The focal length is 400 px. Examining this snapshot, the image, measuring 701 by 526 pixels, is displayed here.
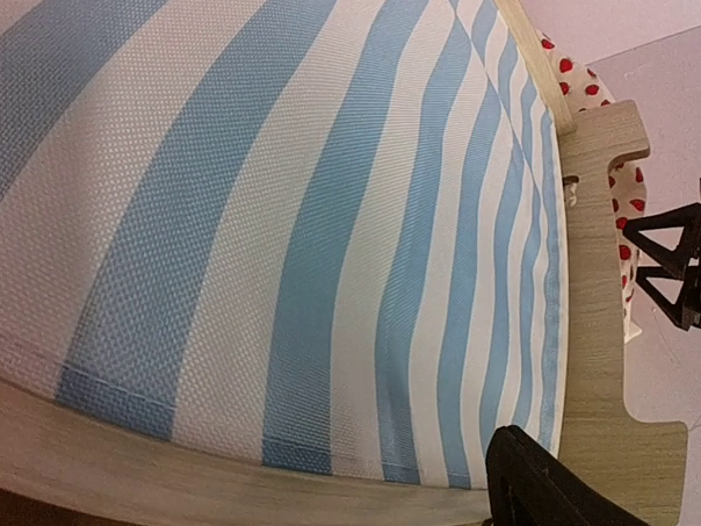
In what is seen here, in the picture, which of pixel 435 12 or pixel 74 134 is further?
pixel 435 12

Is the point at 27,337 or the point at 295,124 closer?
the point at 27,337

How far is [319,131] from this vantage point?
0.359 feet

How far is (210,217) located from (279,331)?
3.1cm

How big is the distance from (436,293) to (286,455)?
8.5 centimetres

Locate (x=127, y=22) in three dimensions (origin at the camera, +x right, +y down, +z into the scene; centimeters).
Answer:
(-5.1, -5.4, 6.8)

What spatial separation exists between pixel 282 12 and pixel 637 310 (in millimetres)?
623

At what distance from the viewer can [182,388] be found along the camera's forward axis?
0.229ft

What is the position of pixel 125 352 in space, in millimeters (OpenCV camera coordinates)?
(-41, 17, 63)

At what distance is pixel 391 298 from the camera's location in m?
0.126

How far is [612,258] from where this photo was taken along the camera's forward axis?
10.73 inches

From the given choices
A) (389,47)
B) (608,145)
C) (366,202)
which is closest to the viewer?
(366,202)

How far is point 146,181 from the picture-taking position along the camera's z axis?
0.071 metres

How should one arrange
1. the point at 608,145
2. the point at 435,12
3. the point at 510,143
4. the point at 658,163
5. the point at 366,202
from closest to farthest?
the point at 366,202
the point at 435,12
the point at 510,143
the point at 608,145
the point at 658,163

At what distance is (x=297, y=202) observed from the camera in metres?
0.101

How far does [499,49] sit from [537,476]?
0.897 ft

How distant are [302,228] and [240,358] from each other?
3.7 centimetres

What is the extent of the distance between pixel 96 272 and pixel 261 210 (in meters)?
0.042

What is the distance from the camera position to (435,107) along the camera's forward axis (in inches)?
6.41

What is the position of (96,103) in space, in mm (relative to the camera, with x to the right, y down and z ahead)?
(-51, -32, 63)

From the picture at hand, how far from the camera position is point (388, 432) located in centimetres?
11.6

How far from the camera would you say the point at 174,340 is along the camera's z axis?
0.071 meters

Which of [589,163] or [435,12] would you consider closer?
[435,12]
